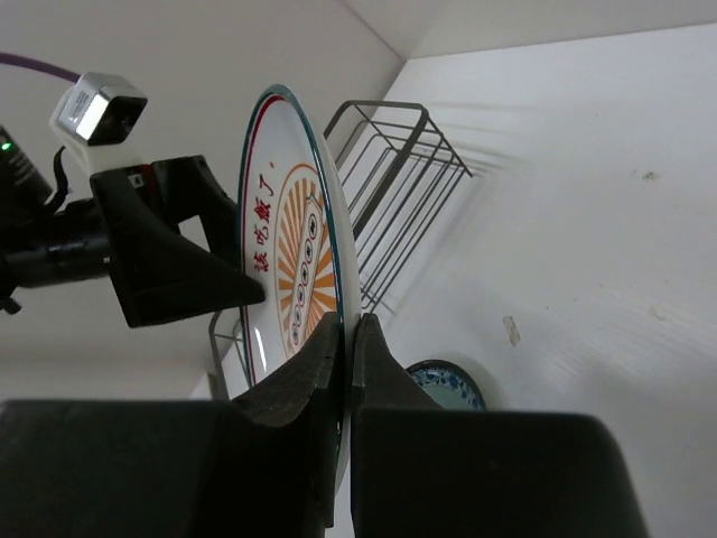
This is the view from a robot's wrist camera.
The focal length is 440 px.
For my depth test, please say which of point column 363, row 344 and point column 140, row 126 is the farther object. That's point column 140, row 126.
How far is point column 459, row 183 from me, looking through this camera? No need to be exact. Roughly 54 cm from the viewpoint.
For this image, determine the depth of point column 402, row 43. No need to be exact. It's 78 cm away.
